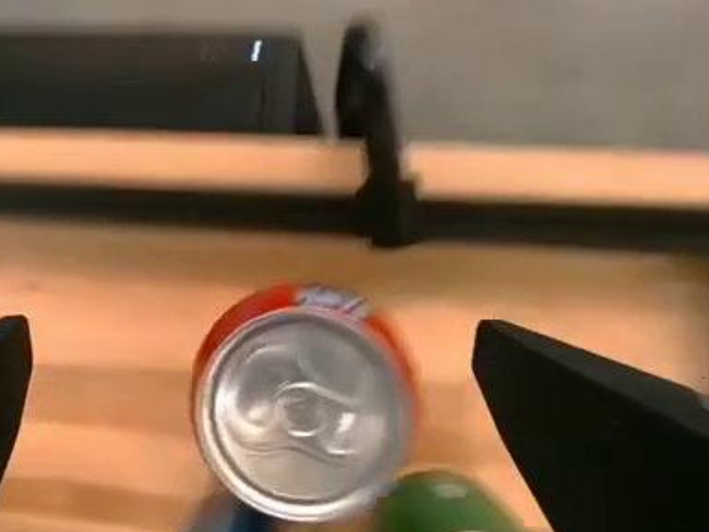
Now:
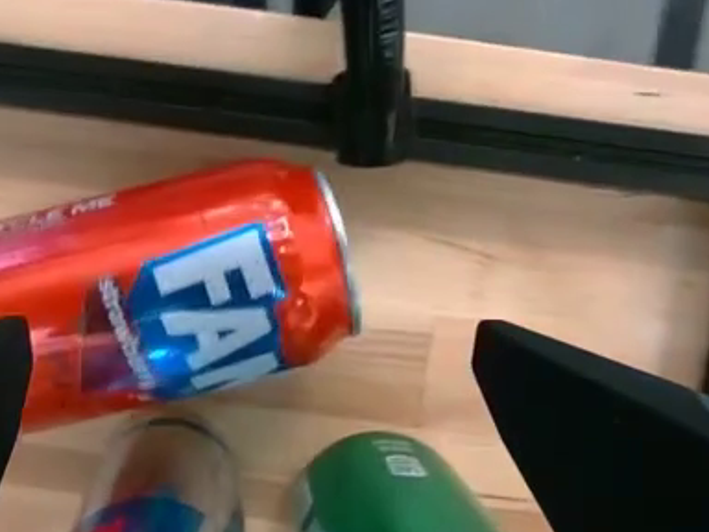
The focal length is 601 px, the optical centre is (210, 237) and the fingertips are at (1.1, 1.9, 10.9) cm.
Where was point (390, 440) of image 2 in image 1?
[443, 476]
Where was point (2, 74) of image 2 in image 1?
[120, 205]
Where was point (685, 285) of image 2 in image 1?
[694, 331]
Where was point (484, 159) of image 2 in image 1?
[491, 236]
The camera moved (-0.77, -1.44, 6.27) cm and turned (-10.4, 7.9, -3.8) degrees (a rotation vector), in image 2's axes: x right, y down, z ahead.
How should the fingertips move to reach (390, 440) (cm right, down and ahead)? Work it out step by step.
Same point in image 1: (443, 476)
Lens distortion: small
Without the rotation = (443, 476) rotated by (10.4, -7.9, 3.8) degrees = (331, 361)
Disparity in y = 361 - 440 = -79 px
Pixels from centre = 361 - 237 = 124 px
Depth = (focal length * move down - pixels from centre * move ahead) / disparity = (601 * (-1.44) - 124 * 6.27) / (-79) = (-865.44 - 777.48) / (-79) = -1642.92 / (-79) = 20.8 cm
Right of the camera = (x - centre x) * depth / focal length = (390 - 210) * 20.8 / 601 = 6.2 cm
Down from the camera = (y - centre y) * depth / focal length = (440 - 237) * 20.8 / 601 = 7.0 cm
From the fingertips = (right, down, depth) - fingertips = (6.2, 7.0, 20.8) - (1.1, 1.9, 10.9) = (5.1, 5.1, 9.9) cm
Would closing now pinch that exact spot? no
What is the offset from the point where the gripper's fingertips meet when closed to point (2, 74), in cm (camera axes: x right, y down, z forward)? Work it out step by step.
Same point in image 1: (120, 205)
Lens distortion: small
Without the rotation = (120, 205) rotated by (10.4, -7.9, 3.8) degrees = (35, 81)
Disparity in x = 35 - 2 = 33 px
Pixels from centre = 35 - 210 = -175 px
Depth = (focal length * move right - pixels from centre * move ahead) / disparity = (601 * (-0.77) - (-175) * 6.27) / 33 = (-462.77 - (-1097.25)) / 33 = 634.48 / 33 = 19.2 cm
Right of the camera = (x - centre x) * depth / focal length = (2 - 210) * 19.2 / 601 = -6.6 cm
Down from the camera = (y - centre y) * depth / focal length = (74 - 237) * 19.2 / 601 = -5.2 cm
From the fingertips = (right, down, depth) - fingertips = (-6.6, -5.2, 19.2) - (1.1, 1.9, 10.9) = (-7.7, -7.1, 8.3) cm
Would closing now pinch that exact spot? no
